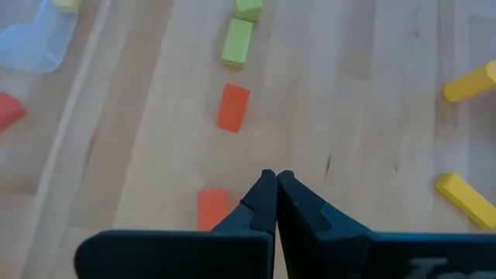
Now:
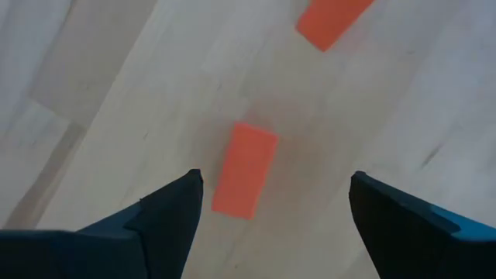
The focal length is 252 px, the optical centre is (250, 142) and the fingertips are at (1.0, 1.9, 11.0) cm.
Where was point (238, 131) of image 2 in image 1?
[202, 195]
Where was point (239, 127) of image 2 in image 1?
[203, 193]
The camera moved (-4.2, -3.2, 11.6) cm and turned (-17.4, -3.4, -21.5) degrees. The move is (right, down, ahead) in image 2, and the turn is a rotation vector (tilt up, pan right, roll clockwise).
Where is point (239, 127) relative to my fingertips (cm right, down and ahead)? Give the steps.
Same point in image 1: (203, 193)
Lens distortion: too large to triangulate
Depth ≈ 17.1 cm
Right of the camera = (x − centre x) × depth ÷ focal length = (239 − 250) × 17.1 ÷ 252 = -0.7 cm
Down from the camera = (y − centre y) × depth ÷ focal length = (127 − 142) × 17.1 ÷ 252 = -1.0 cm
Offset = (right, down, depth) − fingertips = (-0.7, -1.0, 17.1) − (1.0, 1.9, 11.0) = (-1.7, -2.9, 6.1) cm
Would the fingertips close on that exact spot? no
